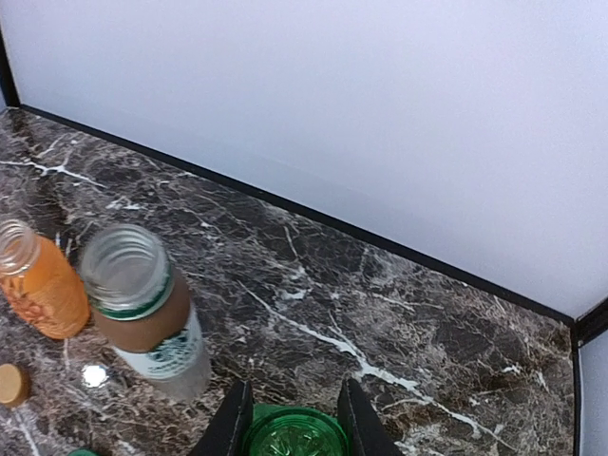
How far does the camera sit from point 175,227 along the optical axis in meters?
0.346

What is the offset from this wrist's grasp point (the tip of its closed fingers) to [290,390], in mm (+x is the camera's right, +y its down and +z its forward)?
(-4, 83, 155)

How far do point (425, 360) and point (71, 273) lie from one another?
1.086 feet

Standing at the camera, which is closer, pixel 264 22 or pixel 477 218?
pixel 264 22

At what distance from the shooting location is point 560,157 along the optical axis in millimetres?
244

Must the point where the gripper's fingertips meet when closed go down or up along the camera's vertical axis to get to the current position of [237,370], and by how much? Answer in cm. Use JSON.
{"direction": "down", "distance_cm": 6.7}

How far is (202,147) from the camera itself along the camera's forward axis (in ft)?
1.375

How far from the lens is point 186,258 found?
321 millimetres

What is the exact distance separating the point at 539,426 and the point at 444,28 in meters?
0.403

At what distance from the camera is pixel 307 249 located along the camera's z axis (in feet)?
1.156

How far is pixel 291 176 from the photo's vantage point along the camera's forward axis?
0.395 meters

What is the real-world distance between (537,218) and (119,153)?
55.0 cm

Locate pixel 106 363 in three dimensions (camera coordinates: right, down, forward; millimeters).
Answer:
(-164, 117, 234)

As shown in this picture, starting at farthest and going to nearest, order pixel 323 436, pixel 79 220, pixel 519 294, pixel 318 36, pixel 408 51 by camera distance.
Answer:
pixel 519 294 > pixel 79 220 > pixel 318 36 > pixel 408 51 > pixel 323 436

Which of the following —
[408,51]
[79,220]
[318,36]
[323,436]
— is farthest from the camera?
[79,220]

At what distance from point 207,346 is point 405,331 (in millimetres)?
189

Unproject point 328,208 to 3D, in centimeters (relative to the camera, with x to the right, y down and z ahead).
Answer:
(4.2, -2.6, 40.7)

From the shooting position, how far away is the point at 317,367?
266 millimetres

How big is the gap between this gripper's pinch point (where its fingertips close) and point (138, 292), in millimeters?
73

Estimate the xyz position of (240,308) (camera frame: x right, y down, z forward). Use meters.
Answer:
(-0.051, 0.074, 0.295)

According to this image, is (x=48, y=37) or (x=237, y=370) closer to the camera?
(x=237, y=370)

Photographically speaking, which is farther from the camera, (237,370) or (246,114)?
(246,114)

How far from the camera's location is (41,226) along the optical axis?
12.33 inches

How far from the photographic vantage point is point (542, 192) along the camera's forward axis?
0.904 ft

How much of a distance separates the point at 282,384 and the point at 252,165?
0.265 meters

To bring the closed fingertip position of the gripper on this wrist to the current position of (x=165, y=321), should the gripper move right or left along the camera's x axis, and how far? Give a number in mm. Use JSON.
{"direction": "left", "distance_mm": 58}

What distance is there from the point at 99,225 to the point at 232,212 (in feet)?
0.524
